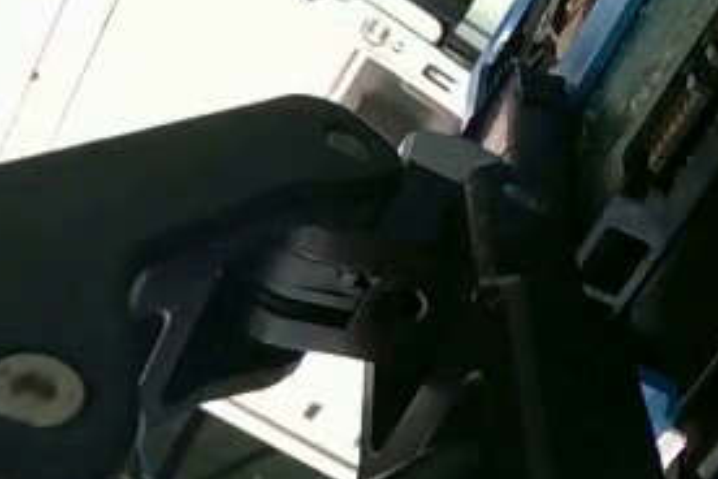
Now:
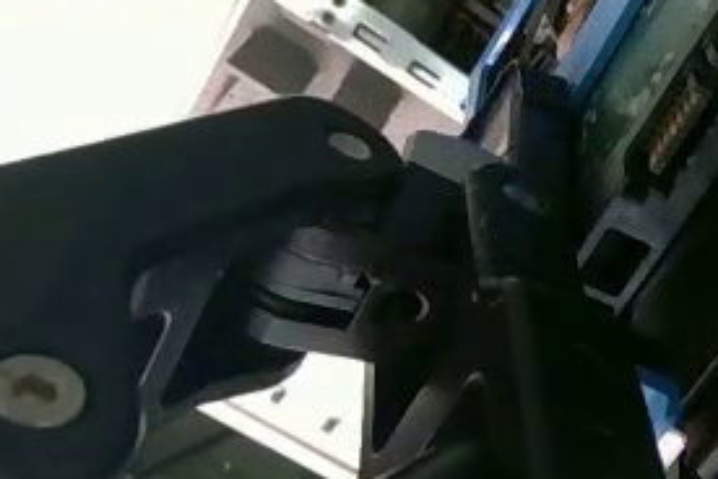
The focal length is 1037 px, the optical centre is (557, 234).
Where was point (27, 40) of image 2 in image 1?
[136, 103]
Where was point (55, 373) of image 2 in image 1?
on the gripper
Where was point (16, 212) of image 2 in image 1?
on the gripper
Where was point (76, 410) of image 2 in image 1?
on the gripper
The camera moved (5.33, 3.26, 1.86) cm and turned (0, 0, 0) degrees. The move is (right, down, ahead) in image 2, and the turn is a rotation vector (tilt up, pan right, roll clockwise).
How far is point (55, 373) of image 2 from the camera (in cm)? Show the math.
Match in image 1: it moves with the camera, so can't triangulate
Depth by eye ≈ 7.0 cm
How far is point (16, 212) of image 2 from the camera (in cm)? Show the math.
Match in image 1: it moves with the camera, so can't triangulate
Depth by eye ≈ 8.0 cm
